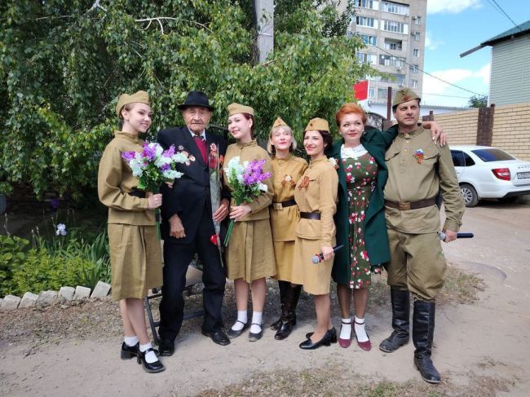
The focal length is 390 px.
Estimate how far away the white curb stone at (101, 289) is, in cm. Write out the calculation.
Edge pixels: (105, 282), (96, 298)
Physical size ≈ 21.2 cm
Size in pixels = √((105 − 96)² + (298 − 282)²) = 18 px
Depth = focal length × physical size / size in pixels = 390 × 21.2 / 18 = 459.3 cm
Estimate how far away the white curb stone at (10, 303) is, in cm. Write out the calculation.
Edge pixels: (0, 300), (20, 300)
Physical size ≈ 22.6 cm
Size in pixels = 20 − 0 = 20 px
Depth = focal length × physical size / size in pixels = 390 × 22.6 / 20 = 440.7 cm
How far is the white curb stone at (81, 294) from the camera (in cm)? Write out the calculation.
Edge pixels: (74, 292), (90, 292)
Physical size ≈ 18.8 cm
Size in pixels = 90 − 74 = 16 px
Depth = focal length × physical size / size in pixels = 390 × 18.8 / 16 = 458.2 cm
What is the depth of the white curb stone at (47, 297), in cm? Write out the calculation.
Edge pixels: (38, 297), (57, 297)
Physical size ≈ 21.1 cm
Size in pixels = 57 − 38 = 19 px
Depth = focal length × physical size / size in pixels = 390 × 21.1 / 19 = 433.1 cm
